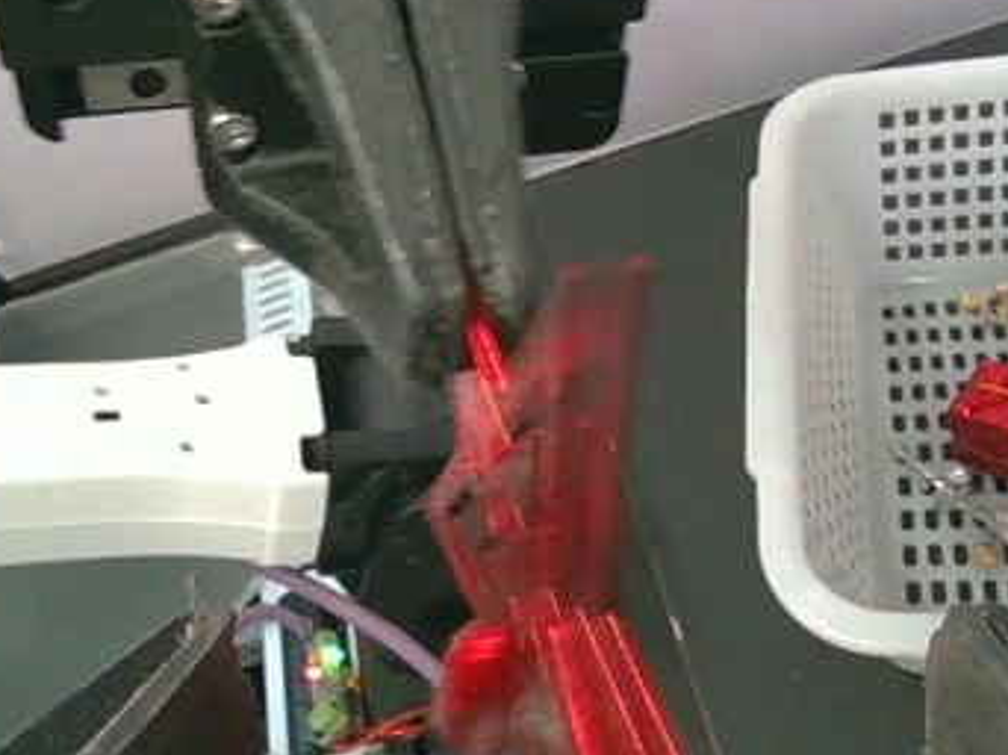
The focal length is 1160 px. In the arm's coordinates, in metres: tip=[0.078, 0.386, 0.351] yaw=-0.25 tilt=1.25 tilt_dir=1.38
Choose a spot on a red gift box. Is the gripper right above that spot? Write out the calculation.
Red gift box: pixel (1006, 417)
Spot straight below the gripper: (596, 673)
Error right in the picture: about 0.107 m
Error up in the picture: about 0.235 m
Picture right, in the arm's axes = (cos(yaw), sin(yaw)) = (cos(-0.25), sin(-0.25)) = (0.969, -0.247)
Picture up, in the arm's axes = (-sin(yaw), cos(yaw)) = (0.247, 0.969)
Move = error right * picture right + error up * picture up = 0.107 * (0.969, -0.247) + 0.235 * (0.247, 0.969) = (0.162, 0.201) m
Target = tip + move = (0.078, 0.386) + (0.162, 0.201) = (0.240, 0.587) m
Distance to move = sqrt(0.162^2 + 0.201^2) = 0.258 m
Lined up (within 0.02 m)? 0.258 >= 0.02, so no
